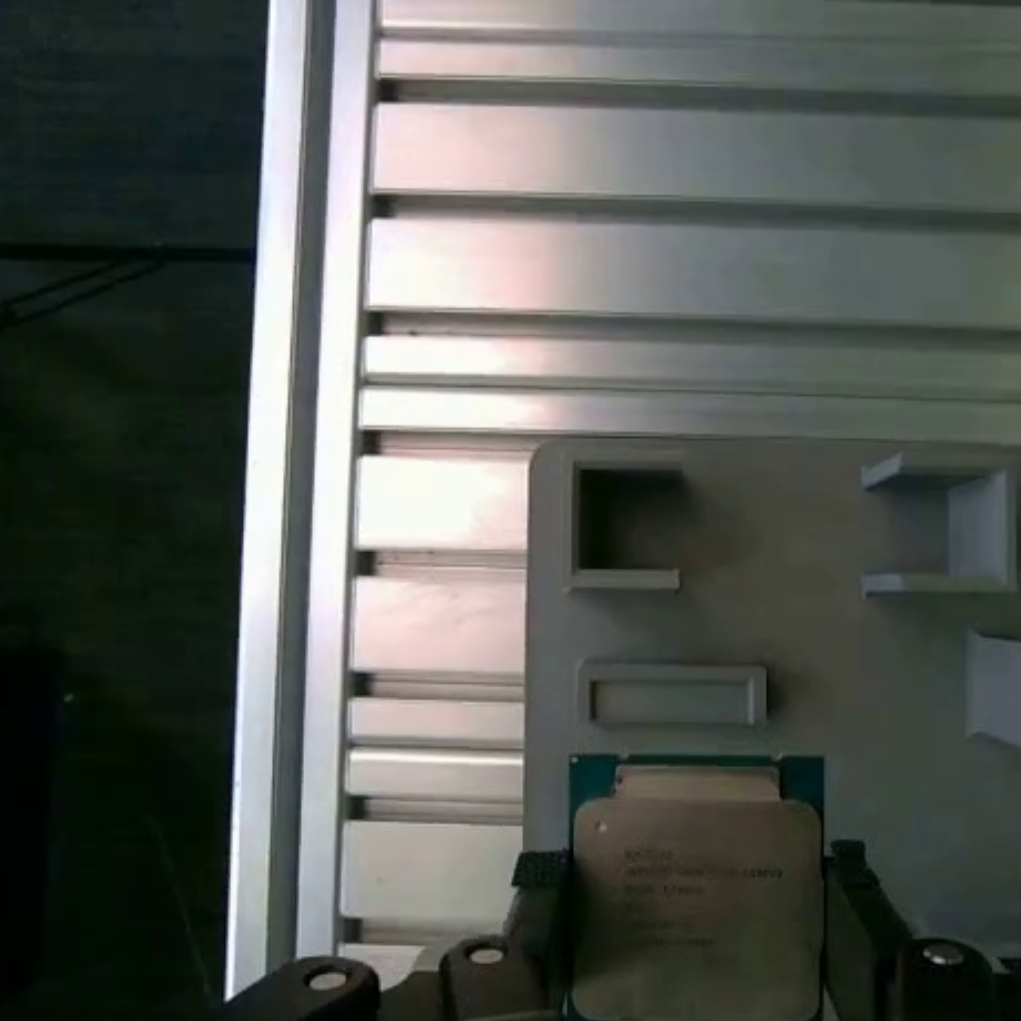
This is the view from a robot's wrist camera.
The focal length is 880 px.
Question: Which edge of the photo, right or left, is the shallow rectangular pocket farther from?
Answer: left

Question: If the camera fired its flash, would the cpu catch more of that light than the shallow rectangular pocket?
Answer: yes

